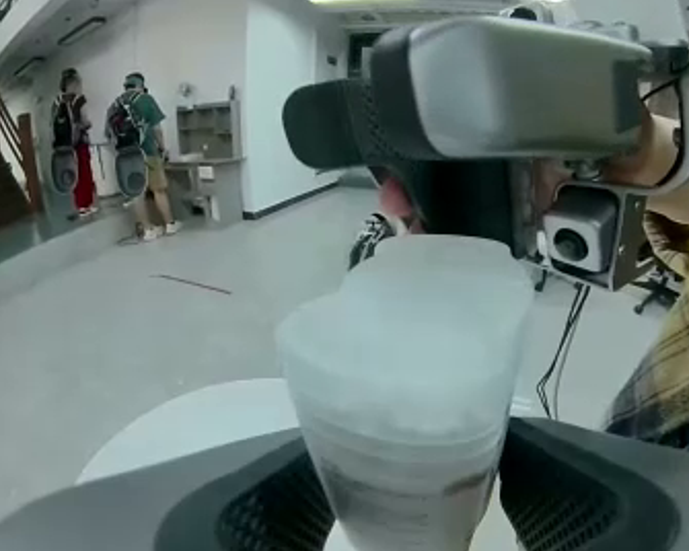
**Question:** Find out if the point at <589, 406> is farther than 0.5 m from the camera
A) No
B) Yes
**Answer:** B) Yes

**Question:** Tell me which of the point at <231, 144> and the point at <280, 313> sits nearer to the lens.
A) the point at <231, 144>
B) the point at <280, 313>
**Answer:** B) the point at <280, 313>

**Question:** Ranking the point at <338, 208> and the point at <227, 251> by distance from the camera, which comes out farther?
A) the point at <227, 251>
B) the point at <338, 208>
**Answer:** B) the point at <338, 208>

**Question:** Report the depth value at the point at <291, 11>.
A) 3.2 m
B) 1.5 m
C) 6.7 m
D) 0.7 m
**Answer:** A) 3.2 m

**Question:** depth from camera for the point at <235, 109>
A) 3.1 m
B) 1.5 m
**Answer:** A) 3.1 m

